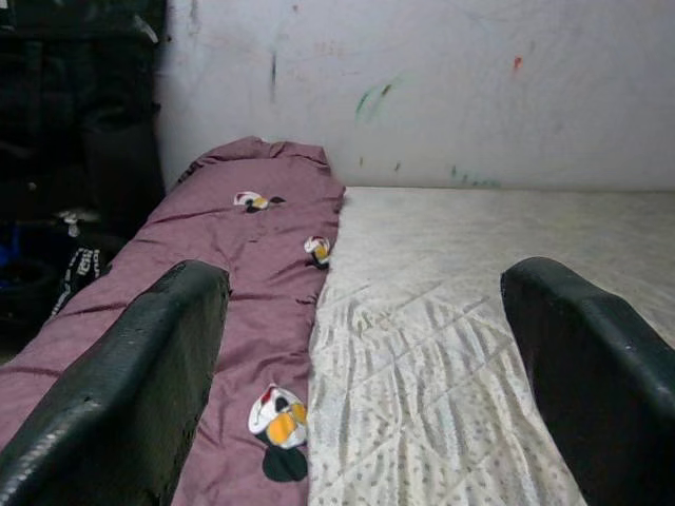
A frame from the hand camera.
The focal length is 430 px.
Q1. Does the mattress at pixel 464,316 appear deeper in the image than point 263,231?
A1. no

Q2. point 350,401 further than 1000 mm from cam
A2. no

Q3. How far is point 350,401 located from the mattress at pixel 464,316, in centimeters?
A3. about 27.2 cm

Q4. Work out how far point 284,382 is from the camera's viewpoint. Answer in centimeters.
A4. about 56.6 cm

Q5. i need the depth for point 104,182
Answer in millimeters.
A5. about 1069 mm

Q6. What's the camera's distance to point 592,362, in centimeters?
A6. about 7.0 cm

